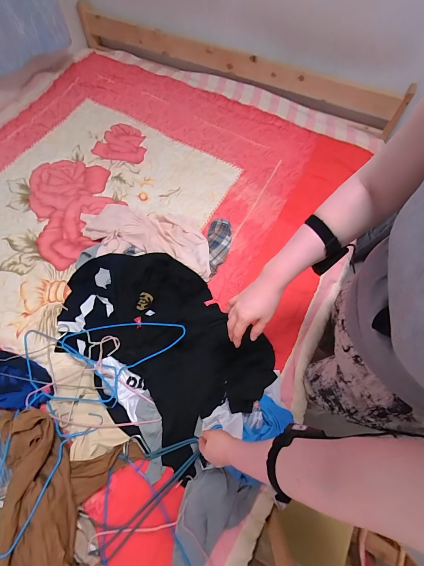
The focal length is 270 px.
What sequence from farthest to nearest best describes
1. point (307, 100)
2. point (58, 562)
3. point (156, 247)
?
point (307, 100) → point (156, 247) → point (58, 562)

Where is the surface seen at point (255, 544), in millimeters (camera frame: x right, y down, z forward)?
(105, 635, 650)

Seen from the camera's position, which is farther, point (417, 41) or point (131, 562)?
point (417, 41)

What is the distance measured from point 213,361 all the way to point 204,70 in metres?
1.52

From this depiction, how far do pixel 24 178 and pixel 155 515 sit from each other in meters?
1.36

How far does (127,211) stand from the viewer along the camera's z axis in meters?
1.04

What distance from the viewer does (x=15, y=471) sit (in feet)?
2.06

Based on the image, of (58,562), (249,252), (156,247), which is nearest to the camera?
(58,562)

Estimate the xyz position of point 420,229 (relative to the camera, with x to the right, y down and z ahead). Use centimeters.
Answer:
(21.3, -5.5, 27.3)

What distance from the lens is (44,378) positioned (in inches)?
31.65

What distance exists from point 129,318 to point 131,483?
44.5 cm

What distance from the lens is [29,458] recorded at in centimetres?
63.0

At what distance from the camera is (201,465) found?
715 mm

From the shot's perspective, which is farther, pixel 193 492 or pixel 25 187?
pixel 25 187

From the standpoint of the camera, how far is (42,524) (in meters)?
0.60

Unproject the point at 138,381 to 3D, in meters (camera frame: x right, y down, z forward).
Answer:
(-0.207, 0.277, 0.755)

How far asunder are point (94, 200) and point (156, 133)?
0.47 metres

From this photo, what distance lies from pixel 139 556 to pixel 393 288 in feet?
2.73

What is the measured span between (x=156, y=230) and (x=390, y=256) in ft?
2.62

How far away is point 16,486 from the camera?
609 millimetres

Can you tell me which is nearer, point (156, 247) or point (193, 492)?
point (193, 492)

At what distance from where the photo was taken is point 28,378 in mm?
793

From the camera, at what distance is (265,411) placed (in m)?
0.74
